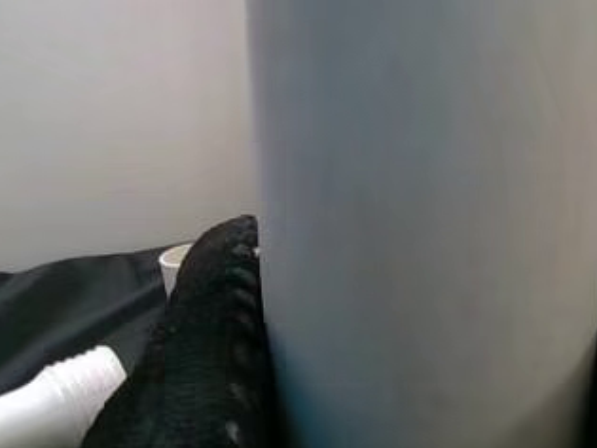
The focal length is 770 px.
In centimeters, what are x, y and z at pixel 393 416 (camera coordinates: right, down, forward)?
(0.8, 1.6, 6.3)

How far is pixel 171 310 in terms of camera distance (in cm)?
7.2

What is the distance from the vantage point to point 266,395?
0.222 ft

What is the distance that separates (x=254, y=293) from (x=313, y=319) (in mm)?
12

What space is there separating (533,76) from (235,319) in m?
0.033

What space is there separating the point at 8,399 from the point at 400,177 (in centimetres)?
38.0

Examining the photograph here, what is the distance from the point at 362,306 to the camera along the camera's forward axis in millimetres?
61

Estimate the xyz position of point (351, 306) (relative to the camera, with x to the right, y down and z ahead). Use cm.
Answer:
(0.4, 0.7, 6.1)

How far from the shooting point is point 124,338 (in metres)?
0.493

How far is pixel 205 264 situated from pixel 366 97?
0.028 meters

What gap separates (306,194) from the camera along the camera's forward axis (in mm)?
62

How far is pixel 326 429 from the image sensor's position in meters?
0.066

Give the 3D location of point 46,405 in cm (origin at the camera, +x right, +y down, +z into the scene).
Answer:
(-12.5, 9.0, 38.9)

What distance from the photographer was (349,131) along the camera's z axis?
0.058 metres

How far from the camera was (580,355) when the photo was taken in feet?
0.212

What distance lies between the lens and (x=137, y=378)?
6.4 centimetres
